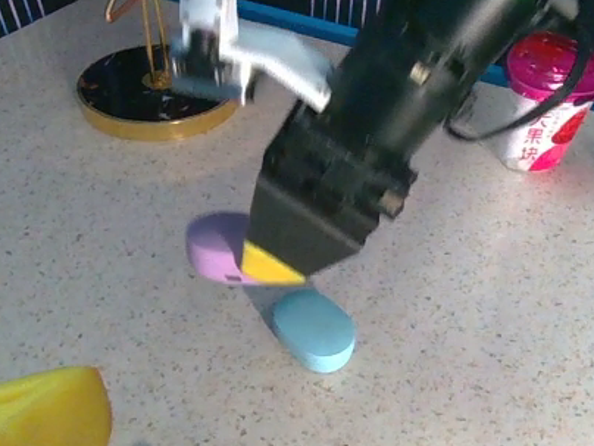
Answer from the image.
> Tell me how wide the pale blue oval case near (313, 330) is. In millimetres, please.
Looks like 42 mm.
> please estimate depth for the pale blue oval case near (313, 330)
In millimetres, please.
About 366 mm from the camera.
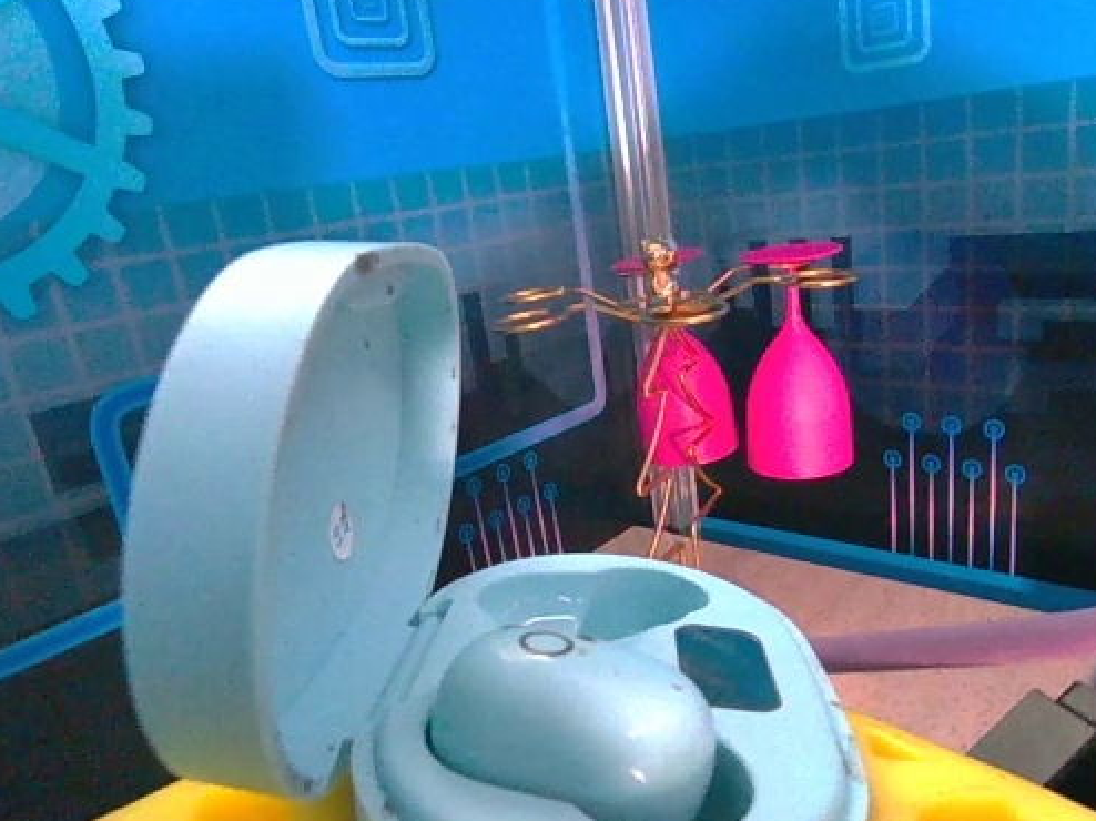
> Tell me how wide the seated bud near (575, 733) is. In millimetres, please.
Looks like 11 mm.
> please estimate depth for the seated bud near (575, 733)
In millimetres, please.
About 55 mm from the camera.
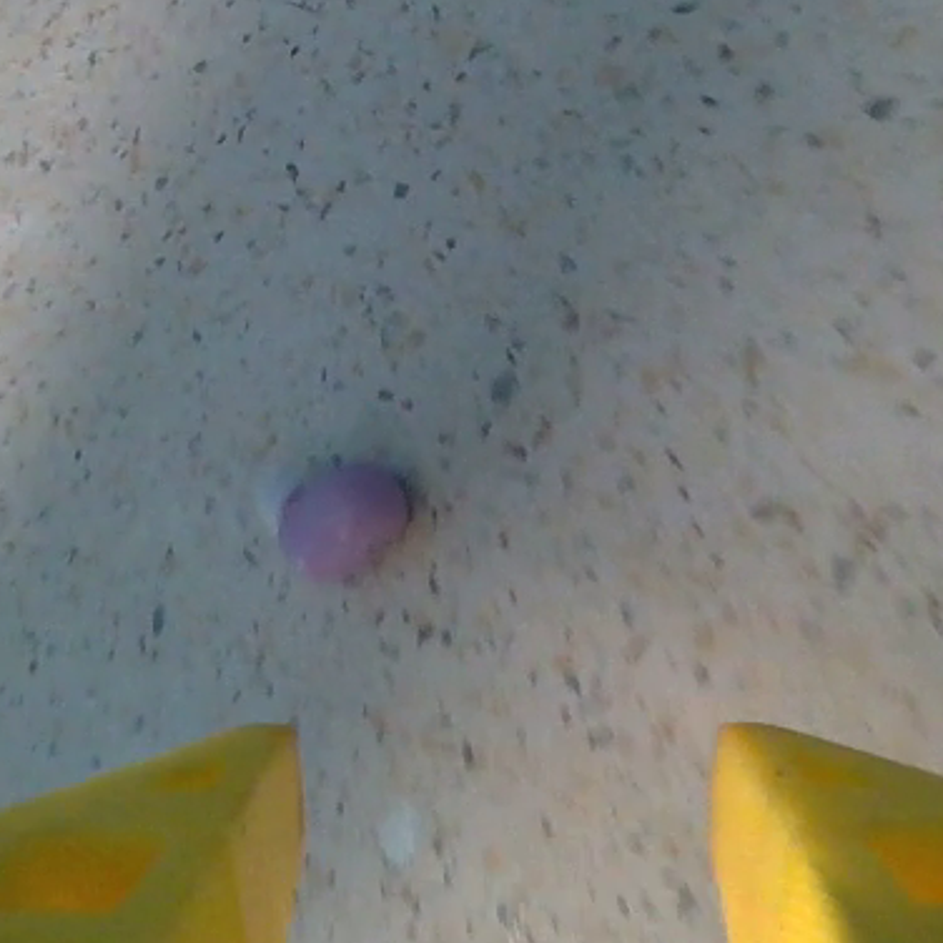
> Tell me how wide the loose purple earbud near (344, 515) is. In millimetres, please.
Looks like 21 mm.
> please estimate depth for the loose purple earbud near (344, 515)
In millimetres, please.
About 149 mm from the camera.
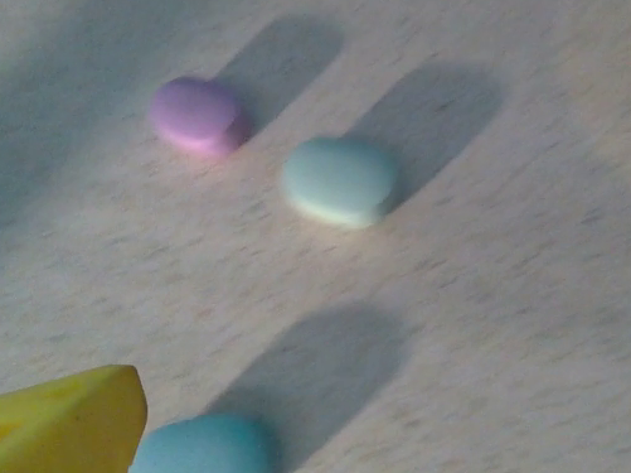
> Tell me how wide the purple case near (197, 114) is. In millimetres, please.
Looks like 58 mm.
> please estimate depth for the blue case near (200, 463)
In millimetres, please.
About 198 mm from the camera.
